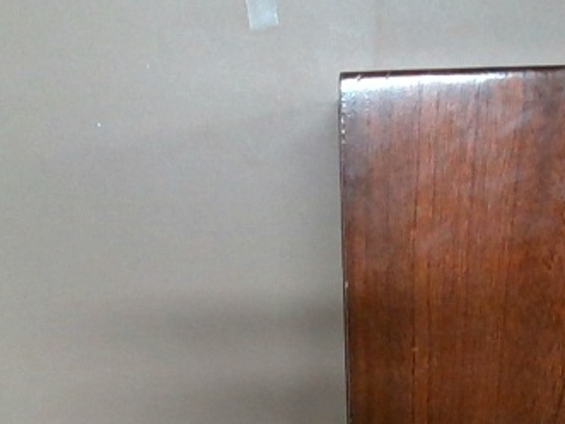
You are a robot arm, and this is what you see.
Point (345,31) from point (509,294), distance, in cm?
That's roughly 28.6 cm.

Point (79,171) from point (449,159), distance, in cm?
That's roughly 34.8 cm.

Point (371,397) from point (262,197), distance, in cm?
That's roughly 24.6 cm.

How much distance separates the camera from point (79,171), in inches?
I'd estimate 22.8 in.

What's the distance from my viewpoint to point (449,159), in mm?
I'd estimate 351 mm.

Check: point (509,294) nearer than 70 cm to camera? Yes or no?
yes

